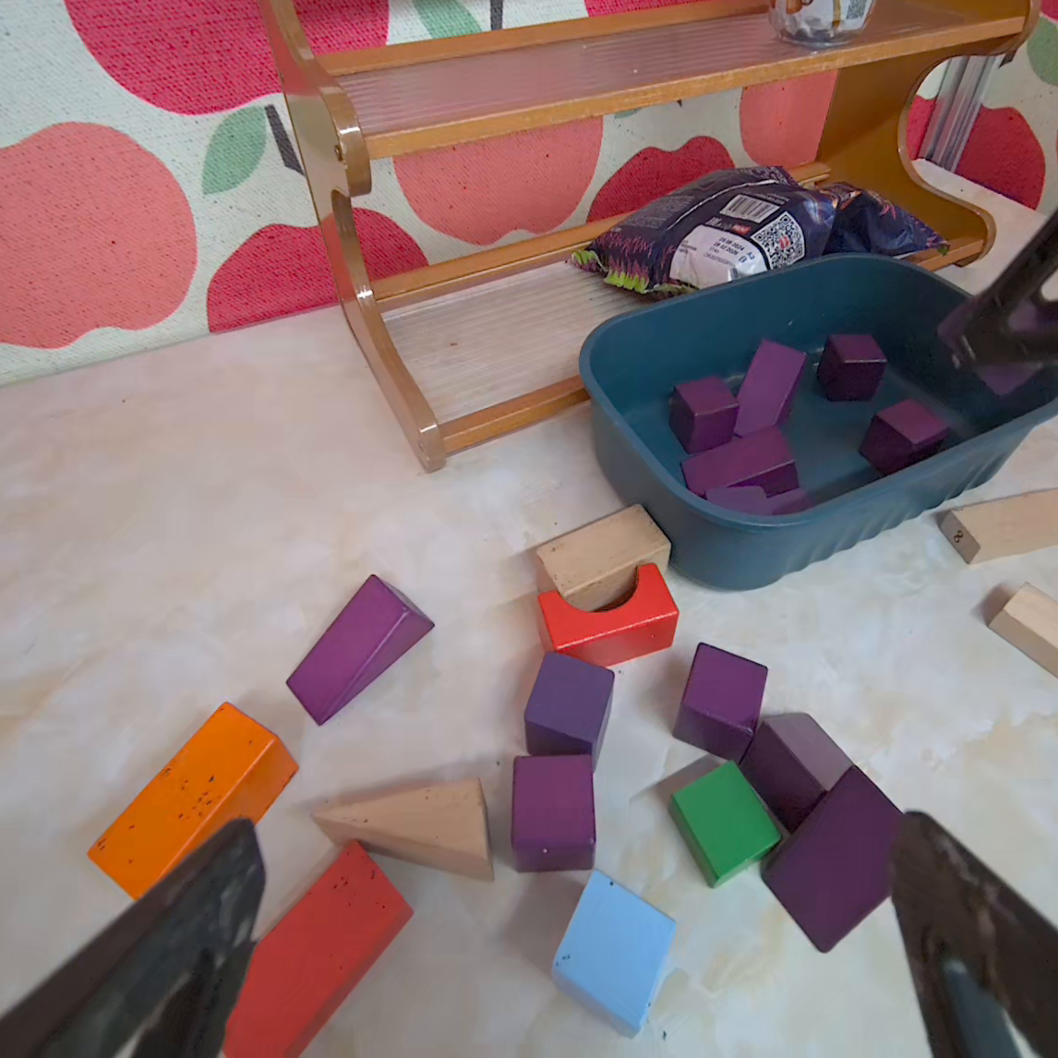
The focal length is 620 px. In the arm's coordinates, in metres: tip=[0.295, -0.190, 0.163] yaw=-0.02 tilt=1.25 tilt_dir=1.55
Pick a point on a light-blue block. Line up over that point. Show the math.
Light-blue block: pixel (619, 932)
Where the gripper would land: (568, 992)
Error right in the image ≈ 0.017 m
Error up in the image ≈ 0.012 m
Image right, in the arm's axes = (cos(yaw), sin(yaw)) = (cos(-0.02), sin(-0.02)) = (1.000, -0.020)
Image up, in the arm's axes = (-sin(yaw), cos(yaw)) = (0.020, 1.000)
Move = error right * image right + error up * image up = 0.017 * (1.000, -0.020) + 0.012 * (0.020, 1.000) = (0.017, 0.012) m
New position = tip + move = (0.295, -0.190) + (0.017, 0.012) = (0.312, -0.178) m
Distance to move = sqrt(0.017^2 + 0.012^2) = 0.021 m
Already lined up (within 0.02 m)? 0.021 >= 0.02, so no
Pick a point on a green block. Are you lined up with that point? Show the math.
Green block: pixel (718, 810)
Where the gripper would land: (568, 992)
Error right in the image ≈ 0.056 m
Error up in the image ≈ 0.052 m
Image right, in the arm's axes = (cos(yaw), sin(yaw)) = (cos(-0.02), sin(-0.02)) = (1.000, -0.020)
Image up, in the arm's axes = (-sin(yaw), cos(yaw)) = (0.020, 1.000)
Move = error right * image right + error up * image up = 0.056 * (1.000, -0.020) + 0.052 * (0.020, 1.000) = (0.057, 0.051) m
New position = tip + move = (0.295, -0.190) + (0.057, 0.051) = (0.352, -0.139) m
Distance to move = sqrt(0.057^2 + 0.051^2) = 0.076 m
Lined up (within 0.02 m)? 0.076 >= 0.02, so no
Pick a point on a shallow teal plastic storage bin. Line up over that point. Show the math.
Shallow teal plastic storage bin: pixel (693, 336)
Where the gripper would land: (568, 992)
Error right in the image ≈ 0.076 m
Error up in the image ≈ 0.293 m
Image right, in the arm's axes = (cos(yaw), sin(yaw)) = (cos(-0.02), sin(-0.02)) = (1.000, -0.020)
Image up, in the arm's axes = (-sin(yaw), cos(yaw)) = (0.020, 1.000)
Move = error right * image right + error up * image up = 0.076 * (1.000, -0.020) + 0.293 * (0.020, 1.000) = (0.082, 0.291) m
New position = tip + move = (0.295, -0.190) + (0.082, 0.291) = (0.377, 0.101) m
Distance to move = sqrt(0.082^2 + 0.291^2) = 0.302 m
Already lined up (within 0.02 m)? 0.302 >= 0.02, so no
